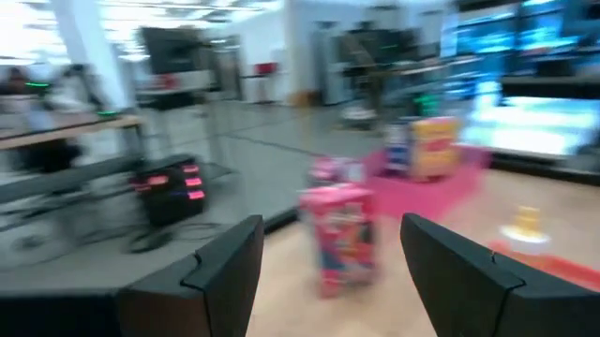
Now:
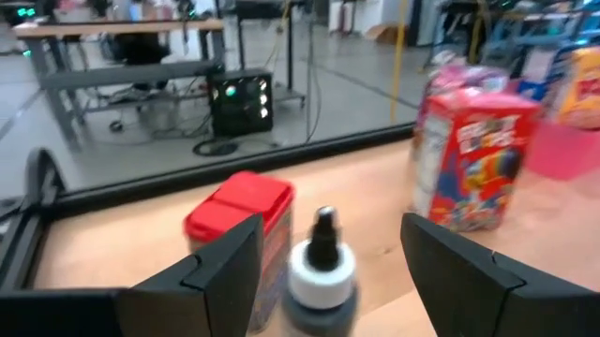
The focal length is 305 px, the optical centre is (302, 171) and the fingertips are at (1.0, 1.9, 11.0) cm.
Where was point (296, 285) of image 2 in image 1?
out of view
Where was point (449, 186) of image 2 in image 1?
[329, 260]
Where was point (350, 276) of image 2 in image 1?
out of view
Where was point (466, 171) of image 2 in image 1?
[337, 246]
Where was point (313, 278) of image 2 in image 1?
out of view
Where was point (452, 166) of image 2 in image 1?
[326, 245]
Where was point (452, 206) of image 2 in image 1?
[337, 274]
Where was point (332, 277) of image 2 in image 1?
out of view
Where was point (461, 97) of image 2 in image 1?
[317, 197]
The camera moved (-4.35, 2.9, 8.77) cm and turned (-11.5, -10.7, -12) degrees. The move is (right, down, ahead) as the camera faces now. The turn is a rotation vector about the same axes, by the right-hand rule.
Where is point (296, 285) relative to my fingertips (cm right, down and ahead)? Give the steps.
Match in image 1: out of view, so can't triangulate
Depth by eye ≈ 13.0 cm
Right of the camera = (x - centre x) × depth / focal length = (296 - 302) × 13.0 / 305 = -0.3 cm
Down from the camera = (y - centre y) × depth / focal length = (285 - 171) × 13.0 / 305 = 4.9 cm
Offset = (right, down, depth) - fingertips = (-0.3, 4.9, 13.0) - (1.0, 1.9, 11.0) = (-1.3, 3.0, 2.0) cm
Between the fingers? no
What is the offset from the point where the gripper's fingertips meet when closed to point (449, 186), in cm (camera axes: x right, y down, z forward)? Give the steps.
Match in image 1: (329, 260)
Lens distortion: small
With the camera's turn undone = (329, 260) rotated by (11.5, 10.7, 12) degrees = (373, 208)
Disparity in x = 373 - 449 = -76 px
Pixels from centre = 373 - 302 = 71 px
Depth = (focal length × move right - pixels from centre × move ahead) / disparity = (305 × (-4.35) - 71 × 8.77) / (-76) = (-1326.75 - 622.67) / (-76) = -1949.42 / (-76) = 25.7 cm
Right of the camera = (x - centre x) × depth / focal length = (449 - 302) × 25.7 / 305 = 12.4 cm
Down from the camera = (y - centre y) × depth / focal length = (186 - 171) × 25.7 / 305 = 1.3 cm
Offset = (right, down, depth) - fingertips = (12.4, 1.3, 25.7) - (1.0, 1.9, 11.0) = (11.4, -0.6, 14.7) cm
Between the fingers? no
